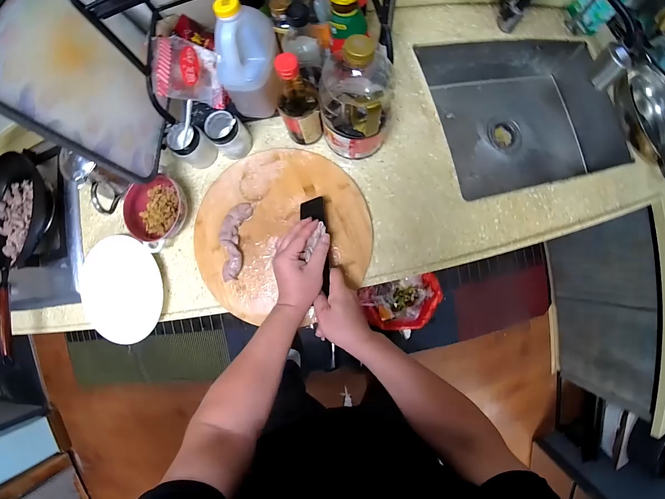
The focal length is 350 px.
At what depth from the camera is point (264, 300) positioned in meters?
0.62

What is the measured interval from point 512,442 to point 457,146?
1.57m

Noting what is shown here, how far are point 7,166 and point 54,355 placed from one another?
4.958ft

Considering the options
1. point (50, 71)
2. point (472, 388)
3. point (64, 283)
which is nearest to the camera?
point (50, 71)

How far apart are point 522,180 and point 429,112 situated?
1.516 ft

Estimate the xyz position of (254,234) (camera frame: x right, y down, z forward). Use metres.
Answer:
(-0.142, -0.026, 0.621)

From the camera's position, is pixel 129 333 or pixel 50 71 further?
pixel 129 333

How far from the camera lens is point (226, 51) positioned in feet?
1.36

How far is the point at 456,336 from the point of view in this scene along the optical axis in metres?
1.47

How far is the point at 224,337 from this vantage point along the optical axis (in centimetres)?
147.2

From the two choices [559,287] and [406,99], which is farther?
[559,287]

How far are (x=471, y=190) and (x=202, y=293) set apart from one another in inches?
29.47

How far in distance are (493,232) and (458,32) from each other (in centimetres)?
46.3

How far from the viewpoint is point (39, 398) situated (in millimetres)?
1448

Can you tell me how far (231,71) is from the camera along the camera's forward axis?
1.491ft

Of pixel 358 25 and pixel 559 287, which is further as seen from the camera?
pixel 559 287

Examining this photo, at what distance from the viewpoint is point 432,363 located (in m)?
1.48

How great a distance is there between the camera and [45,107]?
320mm

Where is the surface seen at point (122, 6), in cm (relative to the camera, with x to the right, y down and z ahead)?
(-26.5, -31.6, 30.2)

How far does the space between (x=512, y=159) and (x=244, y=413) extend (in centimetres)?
93.9

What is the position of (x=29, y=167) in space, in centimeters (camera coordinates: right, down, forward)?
(-68.5, -17.8, 54.6)

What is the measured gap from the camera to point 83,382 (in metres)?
1.45

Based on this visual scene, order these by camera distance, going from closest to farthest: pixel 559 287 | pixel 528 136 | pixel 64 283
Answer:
pixel 64 283 < pixel 528 136 < pixel 559 287
